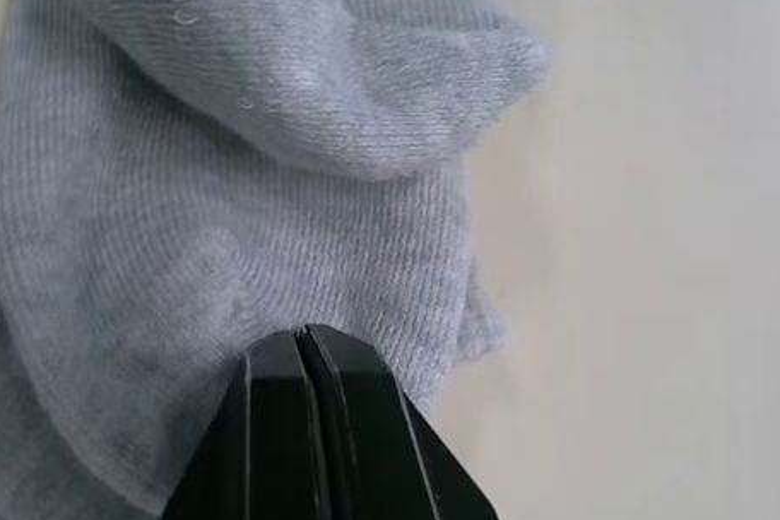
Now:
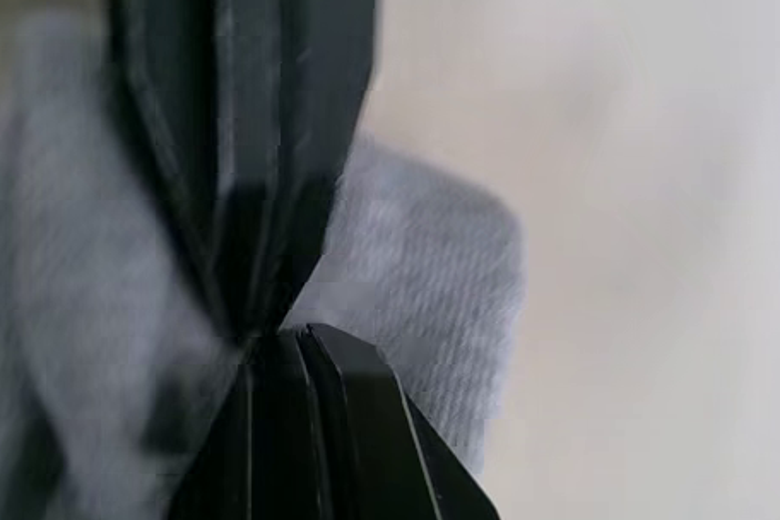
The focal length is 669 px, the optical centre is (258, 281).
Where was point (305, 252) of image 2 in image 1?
moved
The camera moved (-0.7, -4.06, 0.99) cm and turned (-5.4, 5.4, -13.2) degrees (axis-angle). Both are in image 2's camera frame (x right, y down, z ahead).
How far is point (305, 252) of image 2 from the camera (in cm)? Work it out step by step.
Match in image 1: it moved, so can't triangulate
Depth ≈ 8.4 cm
